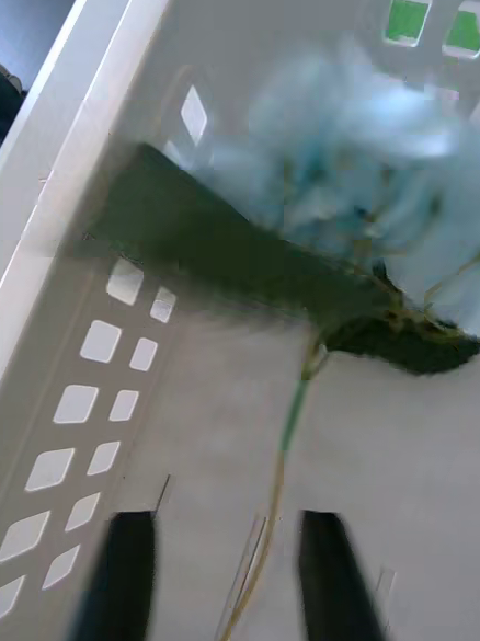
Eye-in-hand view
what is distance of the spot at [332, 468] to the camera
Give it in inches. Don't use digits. eight inches
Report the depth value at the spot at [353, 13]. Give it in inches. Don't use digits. seven inches
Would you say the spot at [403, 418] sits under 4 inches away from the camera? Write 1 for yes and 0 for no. 0
